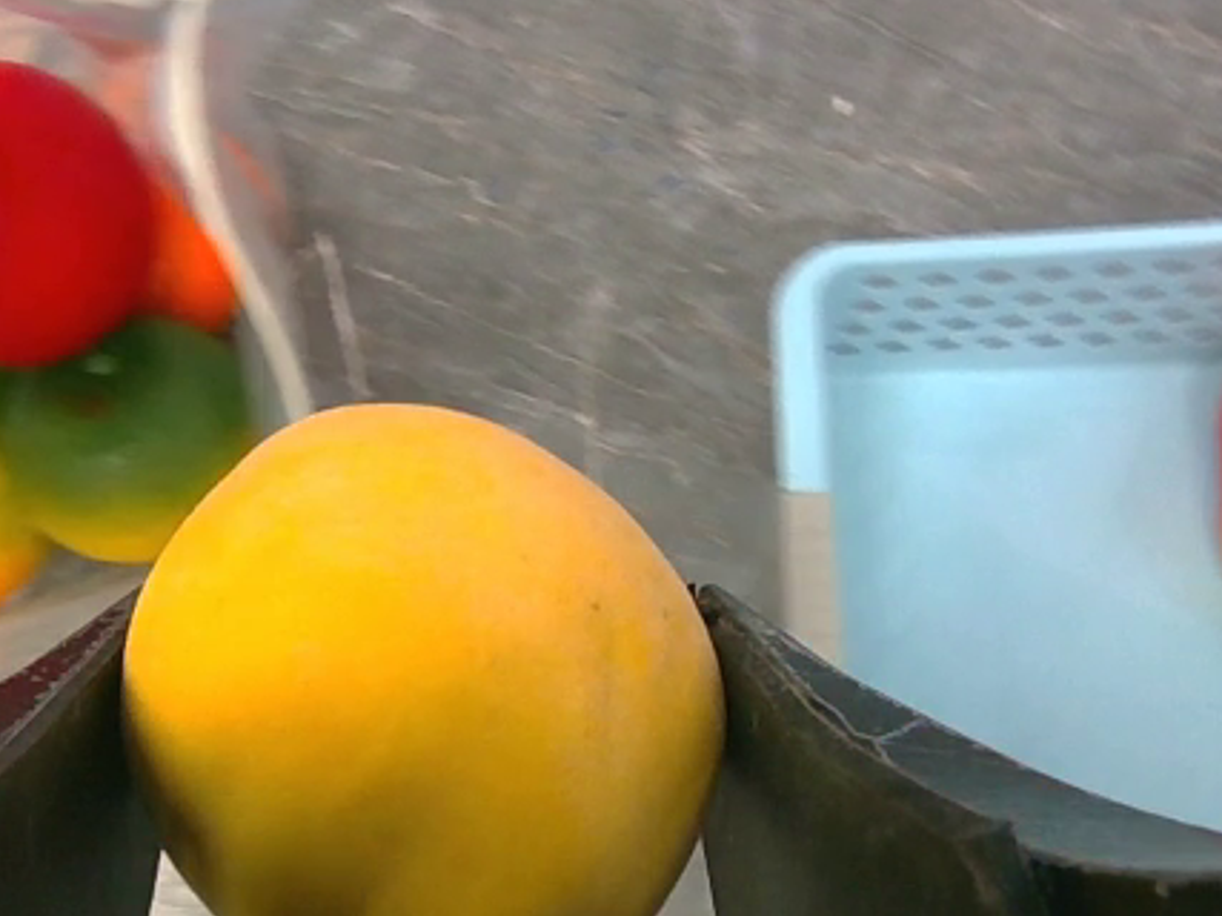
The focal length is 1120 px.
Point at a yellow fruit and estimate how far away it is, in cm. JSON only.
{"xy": [424, 676], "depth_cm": 10.4}
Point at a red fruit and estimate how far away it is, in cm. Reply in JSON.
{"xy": [4, 204], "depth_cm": 27.3}
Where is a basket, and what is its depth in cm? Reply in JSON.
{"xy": [1003, 399], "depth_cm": 35.3}
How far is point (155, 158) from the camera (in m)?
0.307
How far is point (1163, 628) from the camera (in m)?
0.329
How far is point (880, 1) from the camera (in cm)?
39.4
